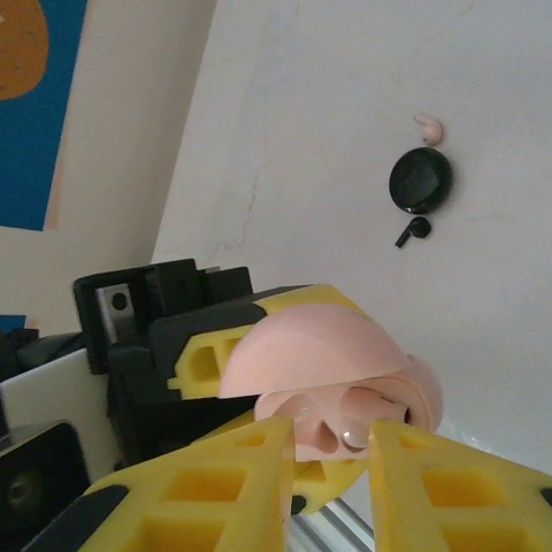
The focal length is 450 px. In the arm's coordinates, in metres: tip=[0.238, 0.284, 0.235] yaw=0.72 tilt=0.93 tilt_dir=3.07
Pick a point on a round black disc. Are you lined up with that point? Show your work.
Round black disc: pixel (421, 178)
Spot straight below the gripper: (362, 430)
Error right in the image ~ -0.100 m (as if seen from straight overhead; perspective puts the point's pixel right of the landing spot)
Error up in the image ~ 0.136 m
Image right, in the arm's axes = (cos(yaw), sin(yaw)) = (cos(0.72), sin(0.72)) = (0.752, 0.659)
Image up, in the arm's axes = (-sin(yaw), cos(yaw)) = (-0.659, 0.752)
Move = error right * image right + error up * image up = -0.100 * (0.752, 0.659) + 0.136 * (-0.659, 0.752) = (-0.165, 0.036) m
Target = tip + move = (0.238, 0.284) + (-0.165, 0.036) = (0.073, 0.320) m
Length of the move = sqrt((-0.165)**2 + 0.036**2) = 0.169 m
Lined up (within 0.02 m)? 0.169 >= 0.02, so no
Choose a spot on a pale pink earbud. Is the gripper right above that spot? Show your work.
Pale pink earbud: pixel (431, 125)
Spot straight below the gripper: (362, 430)
Error right in the image ~ -0.096 m (as if seen from straight overhead; perspective puts the point's pixel right of the landing spot)
Error up in the image ~ 0.179 m
Image right, in the arm's axes = (cos(yaw), sin(yaw)) = (cos(0.72), sin(0.72)) = (0.752, 0.659)
Image up, in the arm's axes = (-sin(yaw), cos(yaw)) = (-0.659, 0.752)
Move = error right * image right + error up * image up = -0.096 * (0.752, 0.659) + 0.179 * (-0.659, 0.752) = (-0.190, 0.071) m
Target = tip + move = (0.238, 0.284) + (-0.190, 0.071) = (0.048, 0.355) m
Length of the move = sqrt((-0.190)**2 + 0.071**2) = 0.203 m
Lined up (within 0.02 m)? 0.203 >= 0.02, so no
